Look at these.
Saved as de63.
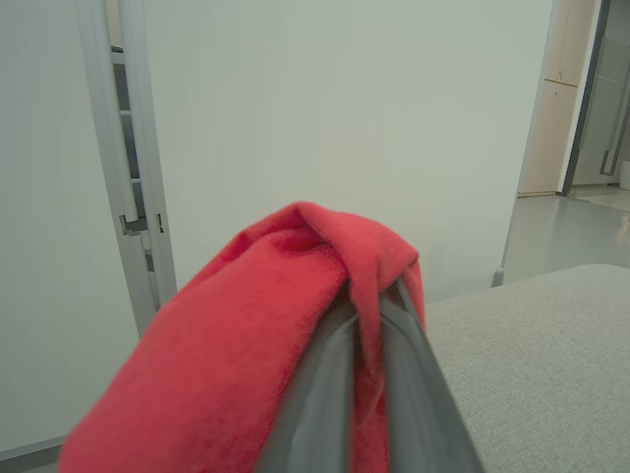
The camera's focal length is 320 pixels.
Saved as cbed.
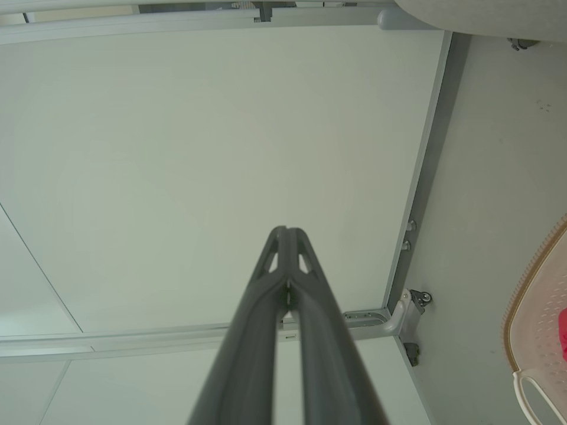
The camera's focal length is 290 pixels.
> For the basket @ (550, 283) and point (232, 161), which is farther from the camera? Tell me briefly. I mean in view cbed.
Seen from the camera, of the basket @ (550, 283) and point (232, 161) the further one is point (232, 161).
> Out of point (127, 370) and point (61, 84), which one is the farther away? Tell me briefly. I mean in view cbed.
Measured from the camera, the farther of point (127, 370) and point (61, 84) is point (127, 370).
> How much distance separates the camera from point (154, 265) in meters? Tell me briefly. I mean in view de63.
Looking through the camera, point (154, 265) is about 0.649 m away.
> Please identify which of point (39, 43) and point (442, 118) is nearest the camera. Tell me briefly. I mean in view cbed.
Between point (39, 43) and point (442, 118), the lens is nearest to point (39, 43).
